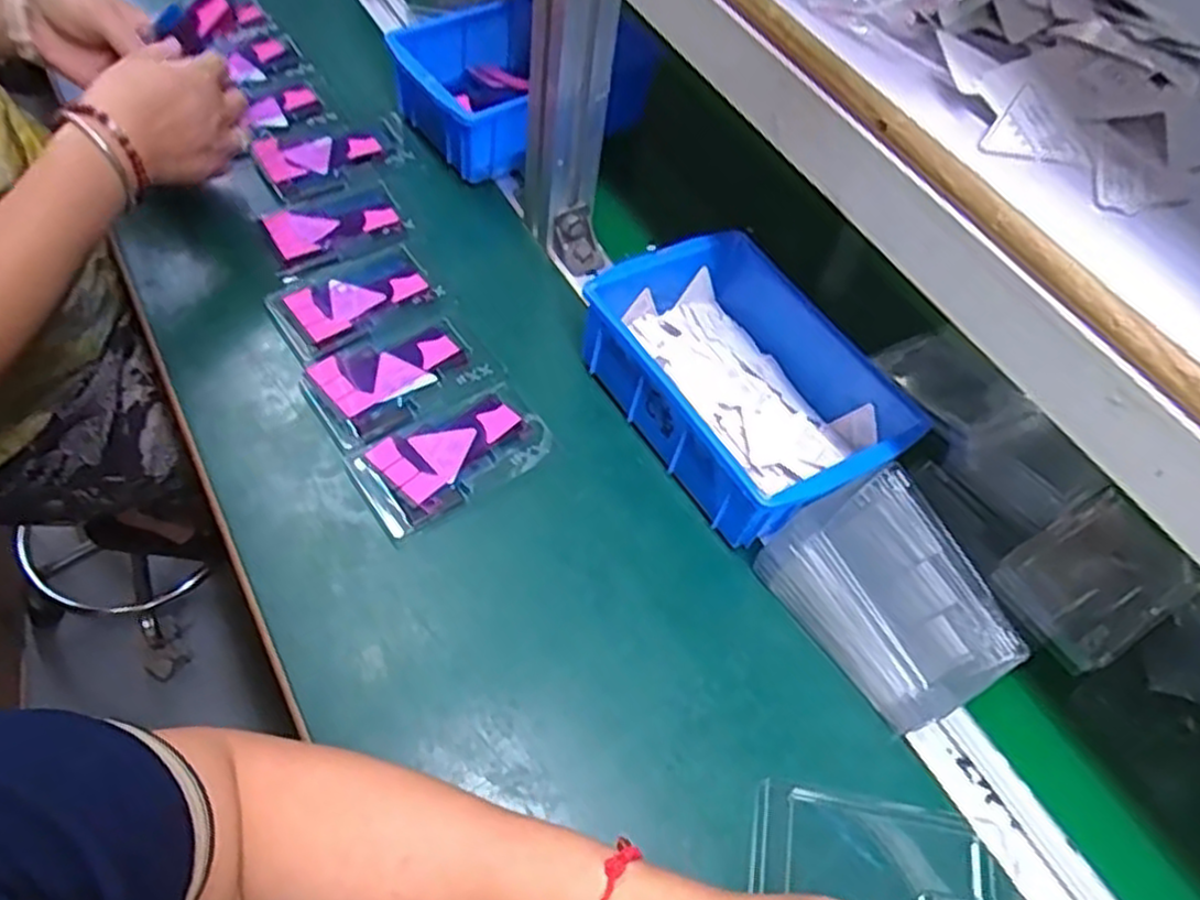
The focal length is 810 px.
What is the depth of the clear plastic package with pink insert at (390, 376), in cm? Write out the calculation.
Edge pixels: (322, 421), (479, 346)
Actual span ≈ 12.0 cm
Apparent span = sqrt((479 - 322)^2 + (421 - 346)^2) = 174 px
Depth = focal length * actual span / apparent span = 810 * 12.0 / 174 = 55.9 cm
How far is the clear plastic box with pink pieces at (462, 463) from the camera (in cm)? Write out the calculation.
Edge pixels: (370, 509), (540, 417)
Actual span ≈ 12.6 cm
Apparent span = sqrt((540 - 370)^2 + (509 - 417)^2) = 193 px
Depth = focal length * actual span / apparent span = 810 * 12.6 / 193 = 52.9 cm
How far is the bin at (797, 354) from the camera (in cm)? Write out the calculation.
Edge pixels: (643, 253), (833, 492)
Actual span ≈ 20.1 cm
Apparent span = sqrt((833 - 643)^2 + (492 - 253)^2) = 305 px
Depth = focal length * actual span / apparent span = 810 * 20.1 / 305 = 53.4 cm
